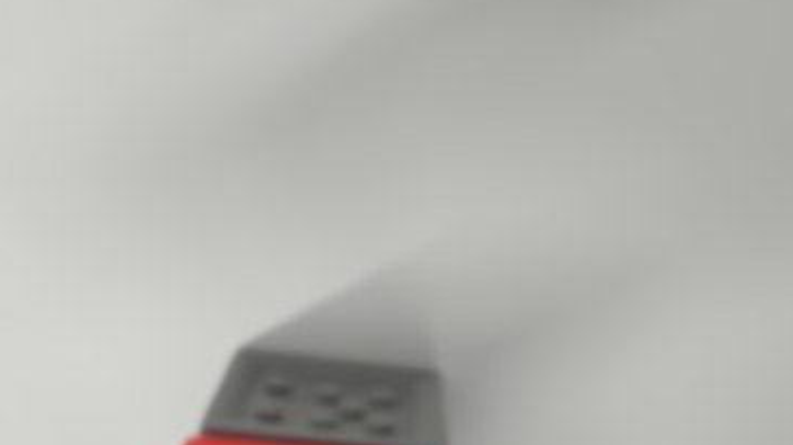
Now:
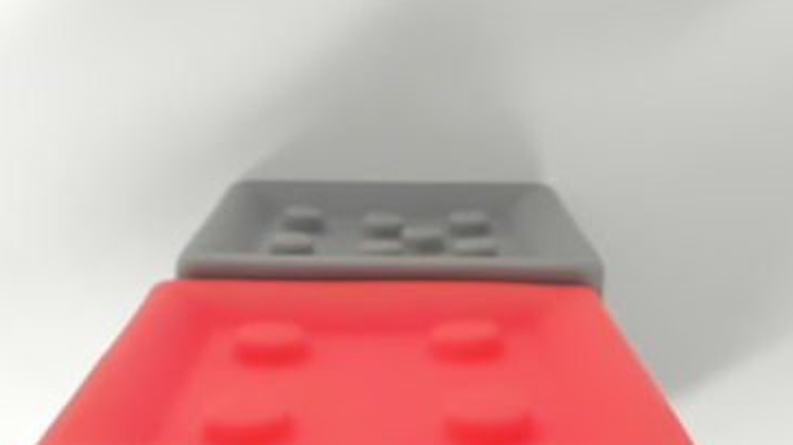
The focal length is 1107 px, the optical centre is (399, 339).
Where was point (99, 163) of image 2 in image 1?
[150, 328]
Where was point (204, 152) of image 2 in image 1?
[220, 328]
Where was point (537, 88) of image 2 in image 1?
[438, 311]
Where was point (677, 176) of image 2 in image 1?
[525, 374]
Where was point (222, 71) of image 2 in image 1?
[237, 280]
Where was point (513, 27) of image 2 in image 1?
[426, 272]
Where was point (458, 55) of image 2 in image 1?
[390, 286]
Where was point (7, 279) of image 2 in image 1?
[80, 395]
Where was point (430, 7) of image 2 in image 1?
[374, 255]
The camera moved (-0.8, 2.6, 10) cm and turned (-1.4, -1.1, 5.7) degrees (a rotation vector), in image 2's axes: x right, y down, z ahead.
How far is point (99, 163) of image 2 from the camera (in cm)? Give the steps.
Same point in image 1: (150, 328)
Lens distortion: small
Corrected for the turn = (150, 328) rotated by (1.4, 1.1, -5.7) degrees = (171, 325)
Disparity in y = 325 − 163 = 162 px
Pixels from centre = 325 − 339 = -14 px
Depth = (focal length × move down − pixels from centre × move ahead) / disparity = (1107 × 2.6 − (-14) × 10) / 162 = (2878.2 − (-140)) / 162 = 3018.2 / 162 = 18.6 cm
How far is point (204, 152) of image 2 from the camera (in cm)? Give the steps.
Same point in image 1: (220, 328)
Lens distortion: small
Corrected for the turn = (220, 328) rotated by (1.4, 1.1, -5.7) degrees = (240, 318)
Disparity in y = 318 − 152 = 166 px
Pixels from centre = 318 − 339 = -21 px
Depth = (focal length × move down − pixels from centre × move ahead) / disparity = (1107 × 2.6 − (-21) × 10) / 166 = (2878.2 − (-210)) / 166 = 3088.2 / 166 = 18.6 cm
